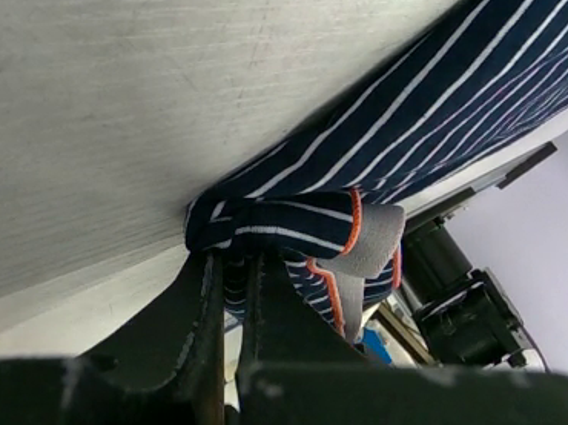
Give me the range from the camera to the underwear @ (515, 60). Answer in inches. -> 4.8in or so.
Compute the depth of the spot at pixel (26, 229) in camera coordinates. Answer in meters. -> Its depth is about 0.093m.
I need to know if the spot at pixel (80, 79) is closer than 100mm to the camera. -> Yes
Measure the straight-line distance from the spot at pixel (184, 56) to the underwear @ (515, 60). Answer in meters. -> Looks like 0.077m.
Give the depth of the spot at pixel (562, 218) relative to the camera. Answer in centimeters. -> I'd estimate 80.4cm.
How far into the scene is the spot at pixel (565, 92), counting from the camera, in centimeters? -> Around 16.4cm.
